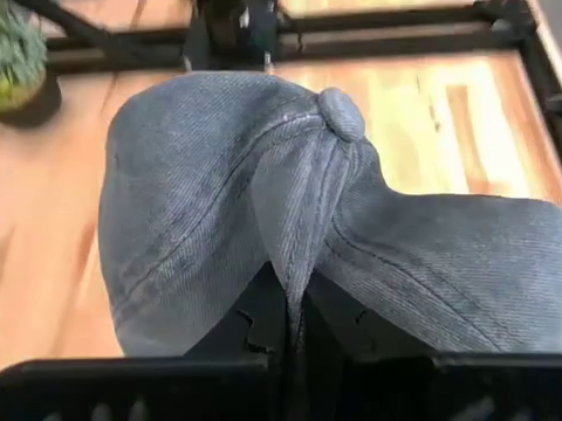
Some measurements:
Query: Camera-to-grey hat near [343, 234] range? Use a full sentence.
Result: The grey hat near [343, 234] is at a depth of 11.0 centimetres.
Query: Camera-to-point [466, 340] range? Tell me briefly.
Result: Point [466, 340] is at a depth of 9.7 centimetres.
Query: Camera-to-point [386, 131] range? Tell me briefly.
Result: Point [386, 131] is at a depth of 44.6 centimetres.
